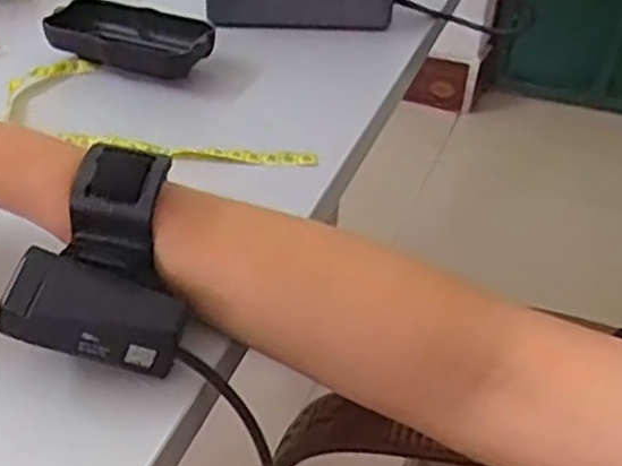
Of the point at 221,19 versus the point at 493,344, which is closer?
the point at 493,344

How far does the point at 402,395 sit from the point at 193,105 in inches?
11.32

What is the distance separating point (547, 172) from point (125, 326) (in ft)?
3.687

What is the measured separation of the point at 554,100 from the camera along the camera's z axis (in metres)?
1.506

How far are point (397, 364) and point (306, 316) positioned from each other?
40 mm

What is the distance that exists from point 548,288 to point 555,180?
0.745ft

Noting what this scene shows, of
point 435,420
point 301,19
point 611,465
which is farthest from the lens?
point 301,19

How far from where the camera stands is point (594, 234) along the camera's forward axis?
1.360 m

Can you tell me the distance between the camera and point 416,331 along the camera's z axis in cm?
31.9

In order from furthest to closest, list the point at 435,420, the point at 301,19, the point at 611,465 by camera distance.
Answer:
the point at 301,19
the point at 435,420
the point at 611,465

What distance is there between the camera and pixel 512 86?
1.473 metres

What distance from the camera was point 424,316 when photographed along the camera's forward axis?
1.048ft

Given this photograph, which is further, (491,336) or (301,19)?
(301,19)

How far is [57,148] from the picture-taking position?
1.060 feet

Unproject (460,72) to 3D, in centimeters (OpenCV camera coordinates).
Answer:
(24.9, -27.2, 140.1)

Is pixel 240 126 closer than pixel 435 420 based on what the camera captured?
No

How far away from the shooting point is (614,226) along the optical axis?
4.391 ft

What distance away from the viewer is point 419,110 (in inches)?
58.17

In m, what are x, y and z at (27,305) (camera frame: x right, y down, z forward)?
(-0.109, 0.028, 0.297)

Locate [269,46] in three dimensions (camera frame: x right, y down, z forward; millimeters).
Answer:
(-29, -123, 529)

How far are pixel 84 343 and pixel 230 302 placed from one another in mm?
61

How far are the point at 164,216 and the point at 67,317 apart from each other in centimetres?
5.6

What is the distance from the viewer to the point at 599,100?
1.420m
